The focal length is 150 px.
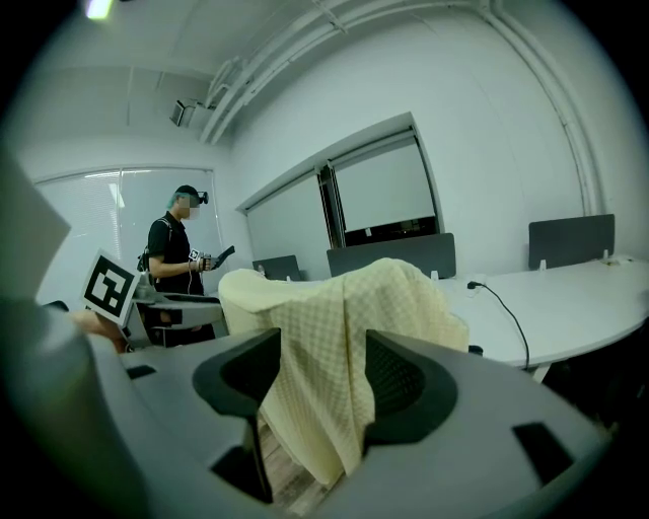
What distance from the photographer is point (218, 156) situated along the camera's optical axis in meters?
1.67

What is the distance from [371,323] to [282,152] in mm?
1598

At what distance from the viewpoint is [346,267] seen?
105.0 centimetres

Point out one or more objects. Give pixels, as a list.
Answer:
- clothing [335, 324]

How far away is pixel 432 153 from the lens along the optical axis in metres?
0.66

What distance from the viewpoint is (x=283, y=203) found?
1.55 meters

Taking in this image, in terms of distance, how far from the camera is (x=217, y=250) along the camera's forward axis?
1.72m

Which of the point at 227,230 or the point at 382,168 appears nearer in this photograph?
the point at 382,168

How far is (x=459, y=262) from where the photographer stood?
0.69m

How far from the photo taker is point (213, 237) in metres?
1.68

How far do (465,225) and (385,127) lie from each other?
2.635 ft

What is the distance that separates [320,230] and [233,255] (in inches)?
50.61

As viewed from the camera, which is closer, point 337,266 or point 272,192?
point 337,266

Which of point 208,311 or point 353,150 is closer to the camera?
point 208,311

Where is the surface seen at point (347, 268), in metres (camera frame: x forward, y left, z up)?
(1.045, -0.162, -0.089)

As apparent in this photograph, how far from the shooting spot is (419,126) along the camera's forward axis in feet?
2.14

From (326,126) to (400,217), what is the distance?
0.90 m

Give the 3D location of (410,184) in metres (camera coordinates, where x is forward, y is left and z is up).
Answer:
(0.927, -0.599, 0.489)
